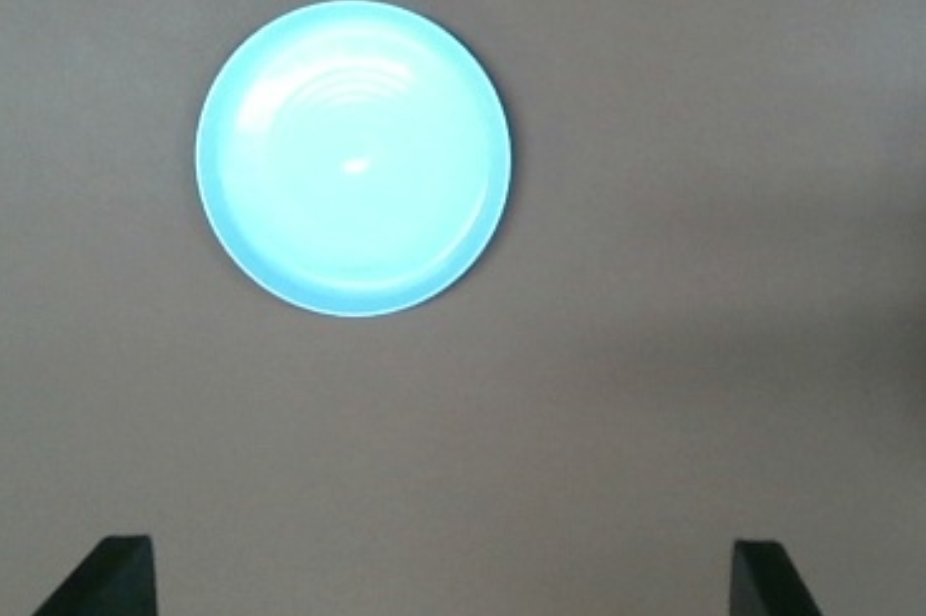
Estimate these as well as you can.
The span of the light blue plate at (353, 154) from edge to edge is 185mm.
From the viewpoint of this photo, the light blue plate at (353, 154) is 584mm away.
